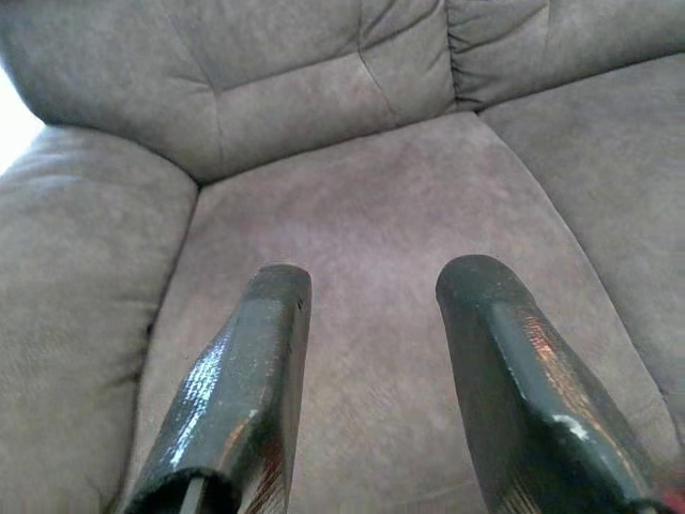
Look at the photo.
- depth of the surface at (439, 196): 0.52m
- viewer distance to the surface at (210, 217): 0.63m
- the surface at (277, 244) ↔ the surface at (362, 273) distance: 0.13m
